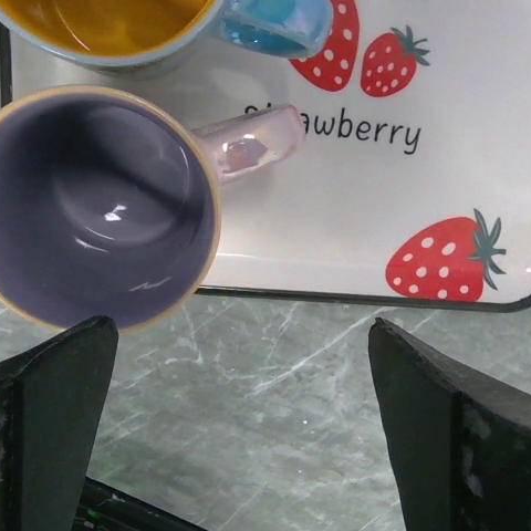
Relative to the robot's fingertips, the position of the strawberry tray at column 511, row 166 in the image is higher.
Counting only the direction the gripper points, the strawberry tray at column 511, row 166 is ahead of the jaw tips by 16.3cm.
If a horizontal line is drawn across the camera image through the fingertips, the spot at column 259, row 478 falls below it.
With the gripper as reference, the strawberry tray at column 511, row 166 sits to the right.
